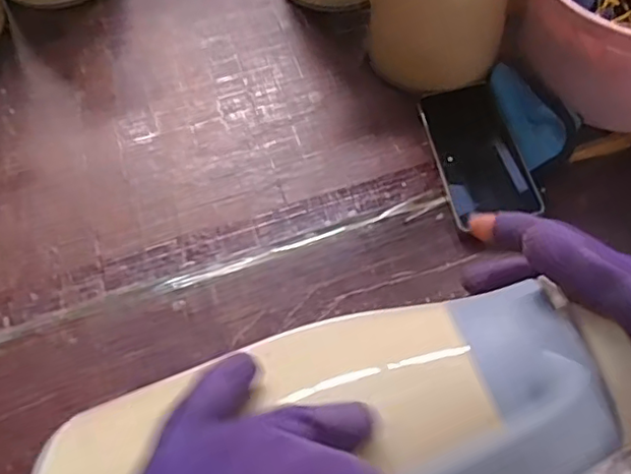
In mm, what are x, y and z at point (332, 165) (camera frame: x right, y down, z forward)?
(17, -69, 588)

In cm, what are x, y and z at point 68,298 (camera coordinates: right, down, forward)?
(-19.6, 4.7, 53.4)

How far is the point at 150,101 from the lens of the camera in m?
0.643

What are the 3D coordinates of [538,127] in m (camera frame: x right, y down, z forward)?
(0.211, -0.103, 0.564)

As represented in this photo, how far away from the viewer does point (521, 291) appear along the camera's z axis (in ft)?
0.915

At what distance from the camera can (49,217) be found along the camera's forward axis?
578 mm

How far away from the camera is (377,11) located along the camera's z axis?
0.599m

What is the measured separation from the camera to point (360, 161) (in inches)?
23.16

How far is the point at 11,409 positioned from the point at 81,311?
0.081m

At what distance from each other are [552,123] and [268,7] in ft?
1.173

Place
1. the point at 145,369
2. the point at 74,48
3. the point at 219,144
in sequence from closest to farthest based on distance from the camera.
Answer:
1. the point at 145,369
2. the point at 219,144
3. the point at 74,48

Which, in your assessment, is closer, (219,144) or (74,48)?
(219,144)

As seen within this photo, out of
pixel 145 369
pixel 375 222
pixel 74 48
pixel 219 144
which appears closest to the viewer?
pixel 145 369

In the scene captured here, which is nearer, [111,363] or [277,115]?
[111,363]

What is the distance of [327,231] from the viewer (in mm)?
546

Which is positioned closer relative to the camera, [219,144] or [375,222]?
[375,222]

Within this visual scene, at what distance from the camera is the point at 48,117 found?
640 mm

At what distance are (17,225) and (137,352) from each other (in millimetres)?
173

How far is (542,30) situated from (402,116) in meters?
0.157

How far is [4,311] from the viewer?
20.94 inches

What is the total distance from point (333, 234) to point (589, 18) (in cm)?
28.5

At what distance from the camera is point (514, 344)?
0.261 metres

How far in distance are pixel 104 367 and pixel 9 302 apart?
4.04 inches
